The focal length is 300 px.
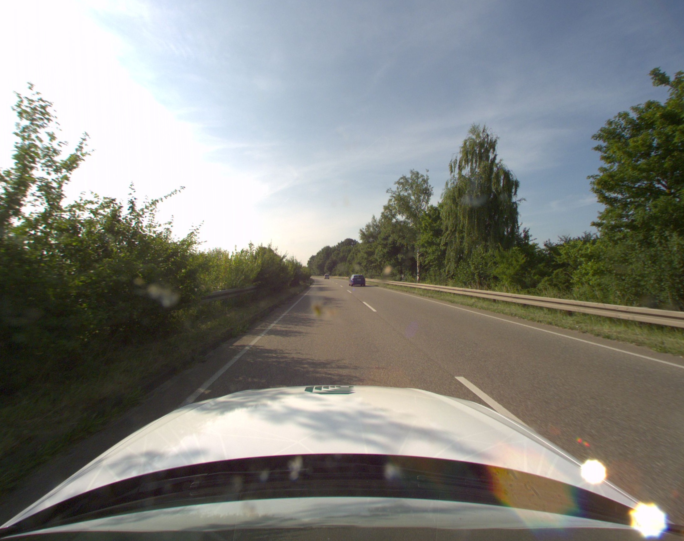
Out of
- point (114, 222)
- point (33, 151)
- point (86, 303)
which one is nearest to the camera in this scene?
point (33, 151)

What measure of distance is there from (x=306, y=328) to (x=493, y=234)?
17.0 meters

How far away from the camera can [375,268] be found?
57898mm

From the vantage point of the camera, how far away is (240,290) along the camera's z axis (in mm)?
12139

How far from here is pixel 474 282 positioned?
66.1 ft

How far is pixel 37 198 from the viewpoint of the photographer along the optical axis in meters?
3.19

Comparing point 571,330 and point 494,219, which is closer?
point 571,330

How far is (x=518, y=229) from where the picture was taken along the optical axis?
24.2 metres

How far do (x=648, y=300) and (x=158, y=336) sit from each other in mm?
13489

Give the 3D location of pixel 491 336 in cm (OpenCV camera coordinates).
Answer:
(349, 155, 728)

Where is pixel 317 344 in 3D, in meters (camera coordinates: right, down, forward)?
(-0.54, 1.60, 6.48)

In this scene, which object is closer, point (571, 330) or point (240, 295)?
point (571, 330)

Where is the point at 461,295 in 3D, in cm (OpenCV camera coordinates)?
(608, 126, 1579)

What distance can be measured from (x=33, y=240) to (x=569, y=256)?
17684mm

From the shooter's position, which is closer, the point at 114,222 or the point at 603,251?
the point at 114,222

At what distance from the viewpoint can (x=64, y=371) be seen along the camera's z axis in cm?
373

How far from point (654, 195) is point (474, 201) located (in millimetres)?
11689

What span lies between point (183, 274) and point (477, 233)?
1993 centimetres

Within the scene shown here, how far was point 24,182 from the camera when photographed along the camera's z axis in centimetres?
364

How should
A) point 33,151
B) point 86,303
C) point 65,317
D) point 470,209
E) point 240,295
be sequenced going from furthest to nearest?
point 470,209
point 240,295
point 86,303
point 65,317
point 33,151

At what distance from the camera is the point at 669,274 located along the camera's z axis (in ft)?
30.2

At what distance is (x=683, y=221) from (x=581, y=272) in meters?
3.61

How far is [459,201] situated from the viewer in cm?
2150
